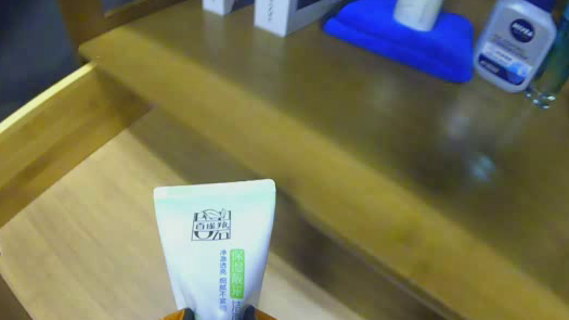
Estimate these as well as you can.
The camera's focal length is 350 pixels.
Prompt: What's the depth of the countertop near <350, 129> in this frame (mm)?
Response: 235 millimetres

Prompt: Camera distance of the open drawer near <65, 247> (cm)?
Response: 26.8 centimetres

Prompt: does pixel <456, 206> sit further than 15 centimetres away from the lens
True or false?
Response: True

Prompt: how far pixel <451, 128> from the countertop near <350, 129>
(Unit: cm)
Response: 8.4 centimetres

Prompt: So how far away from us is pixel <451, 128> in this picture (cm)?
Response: 24.8 centimetres

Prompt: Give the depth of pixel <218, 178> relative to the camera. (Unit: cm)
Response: 33.8 centimetres

